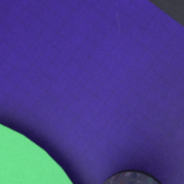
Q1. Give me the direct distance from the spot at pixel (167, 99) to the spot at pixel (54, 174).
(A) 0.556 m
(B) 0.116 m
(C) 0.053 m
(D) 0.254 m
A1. B

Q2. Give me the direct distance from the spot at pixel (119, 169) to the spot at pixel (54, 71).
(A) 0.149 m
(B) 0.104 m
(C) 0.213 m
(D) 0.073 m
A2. B

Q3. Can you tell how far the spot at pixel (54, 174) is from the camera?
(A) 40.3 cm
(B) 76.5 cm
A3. A

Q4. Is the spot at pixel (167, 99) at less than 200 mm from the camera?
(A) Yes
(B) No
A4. B

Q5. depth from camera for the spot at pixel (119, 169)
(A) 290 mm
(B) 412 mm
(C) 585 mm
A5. B

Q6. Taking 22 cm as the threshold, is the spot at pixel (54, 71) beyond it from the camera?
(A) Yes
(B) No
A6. A

